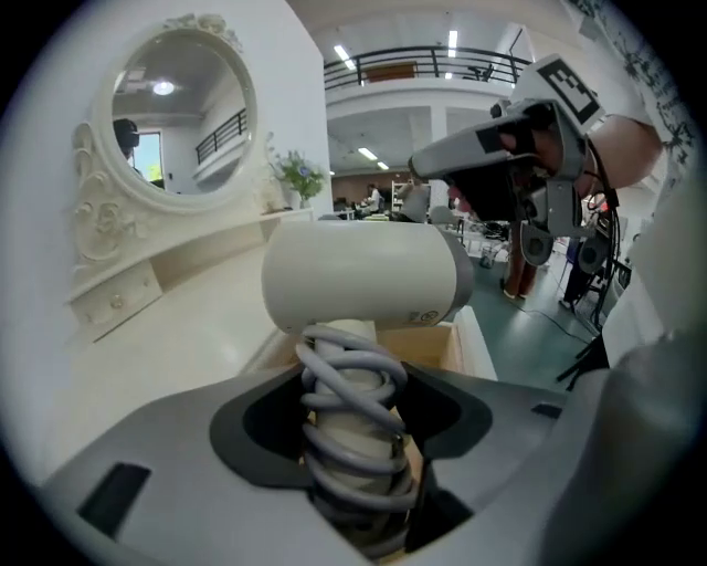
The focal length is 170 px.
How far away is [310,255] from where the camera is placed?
74 mm

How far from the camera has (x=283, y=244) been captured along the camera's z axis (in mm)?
75

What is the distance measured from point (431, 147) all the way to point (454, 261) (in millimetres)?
109

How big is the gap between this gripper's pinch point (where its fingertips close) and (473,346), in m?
0.145

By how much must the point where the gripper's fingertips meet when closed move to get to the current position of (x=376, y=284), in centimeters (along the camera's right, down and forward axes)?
(0.3, -5.3, -3.3)

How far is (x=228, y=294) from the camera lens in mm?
233

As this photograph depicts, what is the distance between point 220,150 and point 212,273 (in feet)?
1.411

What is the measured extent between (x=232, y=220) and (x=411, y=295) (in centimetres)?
58.6

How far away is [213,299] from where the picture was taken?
8.71 inches

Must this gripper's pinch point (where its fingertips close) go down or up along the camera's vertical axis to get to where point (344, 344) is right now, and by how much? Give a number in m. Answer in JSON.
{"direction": "up", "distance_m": 0.027}

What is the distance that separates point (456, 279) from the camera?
0.255 feet

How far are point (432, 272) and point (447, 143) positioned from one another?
117 mm

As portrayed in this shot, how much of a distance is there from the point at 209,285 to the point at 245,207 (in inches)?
14.04

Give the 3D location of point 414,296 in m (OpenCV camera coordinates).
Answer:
(0.031, 0.007, 0.080)

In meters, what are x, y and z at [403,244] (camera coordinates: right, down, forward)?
(0.025, -0.019, 0.080)

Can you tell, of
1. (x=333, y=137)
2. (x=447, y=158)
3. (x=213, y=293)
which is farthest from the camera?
(x=333, y=137)

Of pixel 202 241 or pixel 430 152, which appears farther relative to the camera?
pixel 202 241

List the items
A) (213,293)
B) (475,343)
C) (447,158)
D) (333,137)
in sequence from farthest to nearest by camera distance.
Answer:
(333,137)
(213,293)
(475,343)
(447,158)

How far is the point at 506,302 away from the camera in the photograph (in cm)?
148.0

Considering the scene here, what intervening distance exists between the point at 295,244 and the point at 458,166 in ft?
0.456

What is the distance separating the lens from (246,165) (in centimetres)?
44.3

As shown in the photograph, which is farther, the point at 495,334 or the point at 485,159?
the point at 495,334

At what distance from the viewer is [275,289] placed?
74 mm

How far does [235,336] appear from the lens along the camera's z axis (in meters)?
0.153

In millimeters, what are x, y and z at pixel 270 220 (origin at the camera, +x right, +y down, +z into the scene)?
(-285, -216, 521)

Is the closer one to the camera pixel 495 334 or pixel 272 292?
pixel 272 292

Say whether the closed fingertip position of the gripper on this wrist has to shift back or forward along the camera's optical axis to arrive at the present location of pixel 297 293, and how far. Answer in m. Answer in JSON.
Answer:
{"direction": "back", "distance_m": 0.035}
